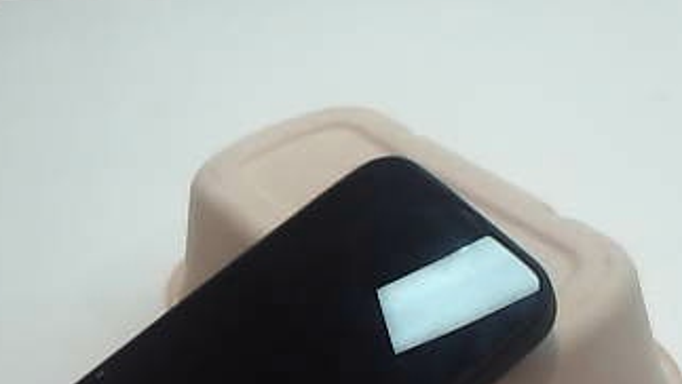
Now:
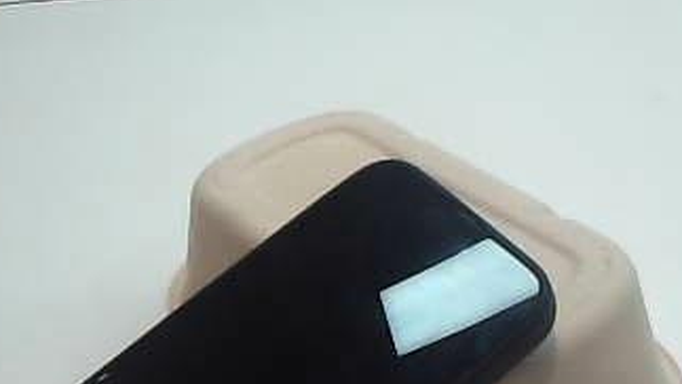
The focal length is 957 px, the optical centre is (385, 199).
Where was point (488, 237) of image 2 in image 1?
[488, 235]
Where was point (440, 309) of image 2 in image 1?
[439, 307]
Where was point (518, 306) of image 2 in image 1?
[517, 305]
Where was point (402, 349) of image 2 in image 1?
[399, 347]
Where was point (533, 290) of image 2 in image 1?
[532, 288]
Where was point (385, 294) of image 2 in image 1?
[383, 292]
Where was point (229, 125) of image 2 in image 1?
[227, 121]
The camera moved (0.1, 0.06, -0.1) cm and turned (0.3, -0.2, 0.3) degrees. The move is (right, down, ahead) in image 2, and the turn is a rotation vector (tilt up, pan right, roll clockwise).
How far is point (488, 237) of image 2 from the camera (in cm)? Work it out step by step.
Match in image 1: (488, 235)
Lens distortion: small
With the camera's turn undone = (488, 235) rotated by (-0.3, 0.2, -0.3) degrees = (492, 239)
Parallax in x = 492 − 488 = 4 px, too small to triangulate
Estimated depth ≈ 25.1 cm
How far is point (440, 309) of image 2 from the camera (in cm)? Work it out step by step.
Match in image 1: (439, 307)
Lens distortion: small
With the camera's turn undone = (439, 307) rotated by (-0.3, 0.2, -0.3) degrees = (443, 312)
Parallax in x = 443 − 440 = 3 px, too small to triangulate
Estimated depth ≈ 23.9 cm
